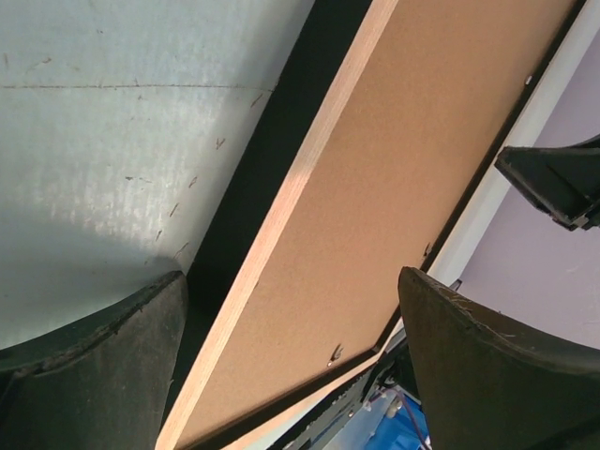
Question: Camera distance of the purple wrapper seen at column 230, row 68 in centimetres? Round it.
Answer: purple wrapper not found

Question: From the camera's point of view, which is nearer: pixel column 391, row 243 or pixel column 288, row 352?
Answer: pixel column 288, row 352

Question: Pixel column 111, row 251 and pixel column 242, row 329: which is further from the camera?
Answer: pixel column 242, row 329

